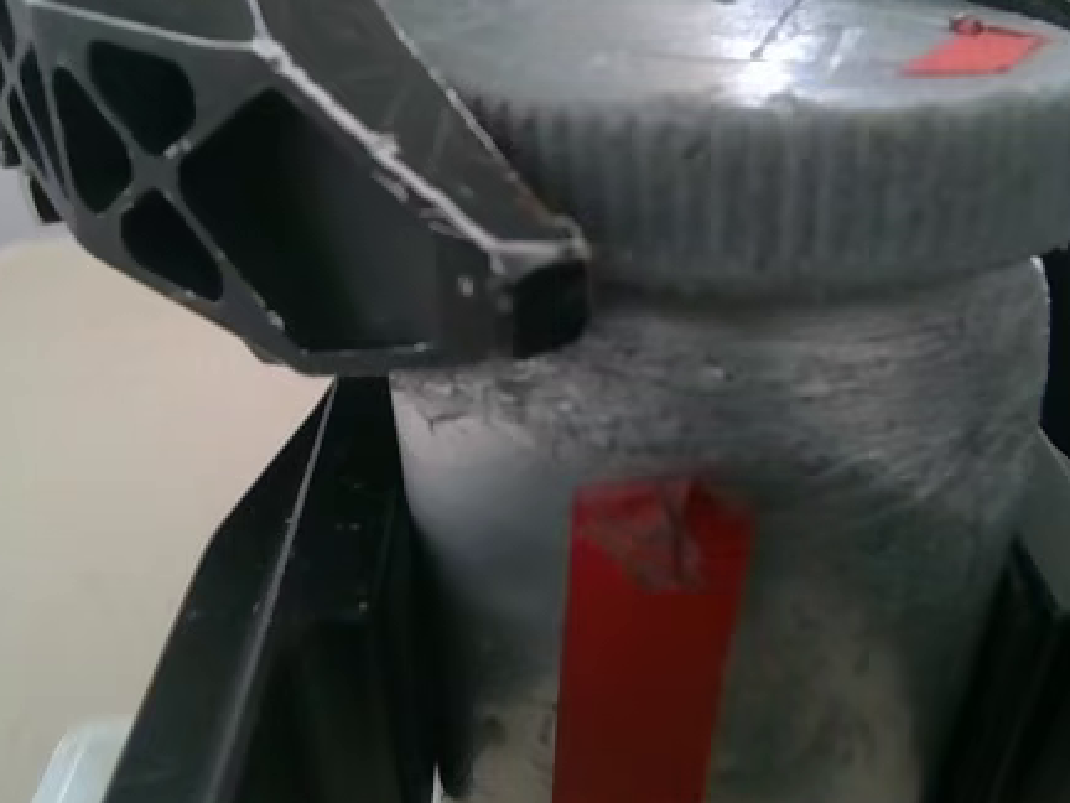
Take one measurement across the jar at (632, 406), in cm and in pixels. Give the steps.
Actual size ≈ 4.0 cm
Endpoints: (395, 406), (1039, 406)
Size in the image = 1039 − 395 = 644 px
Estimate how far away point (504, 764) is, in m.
0.065
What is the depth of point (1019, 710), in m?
0.061
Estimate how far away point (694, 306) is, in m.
0.052
